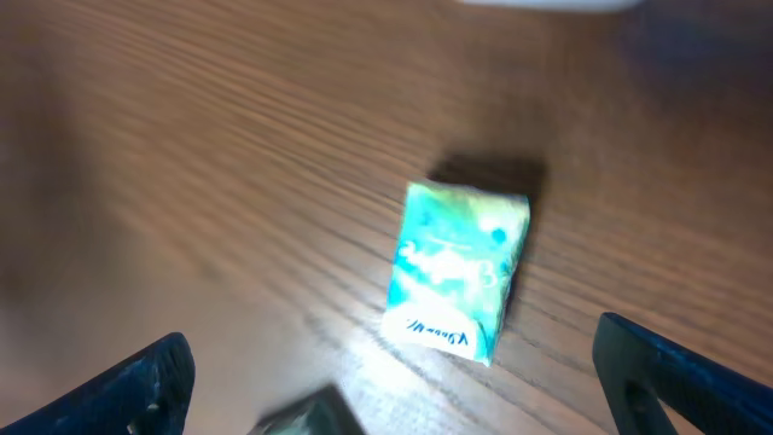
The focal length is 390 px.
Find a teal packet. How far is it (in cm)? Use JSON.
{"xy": [459, 272], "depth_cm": 16.4}
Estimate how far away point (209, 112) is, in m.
0.243
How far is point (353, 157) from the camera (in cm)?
21.2
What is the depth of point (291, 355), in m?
0.237
